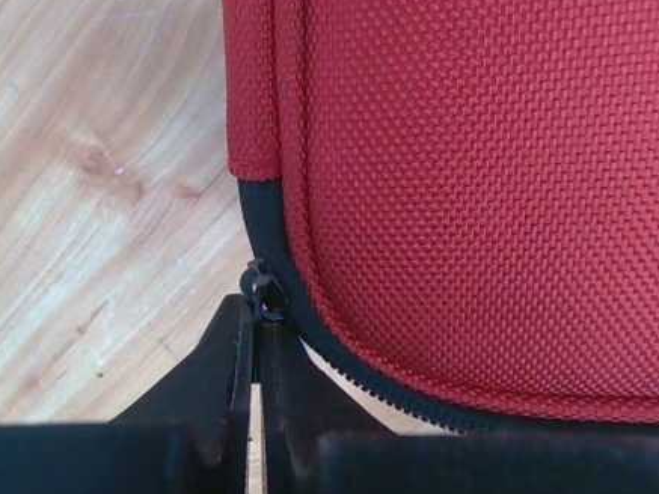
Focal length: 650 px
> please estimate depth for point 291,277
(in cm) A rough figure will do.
About 12 cm.
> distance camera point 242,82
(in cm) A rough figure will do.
11 cm.
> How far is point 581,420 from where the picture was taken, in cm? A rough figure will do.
12 cm from the camera.
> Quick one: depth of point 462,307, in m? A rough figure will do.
About 0.12 m.
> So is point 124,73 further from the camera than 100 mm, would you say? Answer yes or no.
Yes
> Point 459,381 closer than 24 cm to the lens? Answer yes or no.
Yes
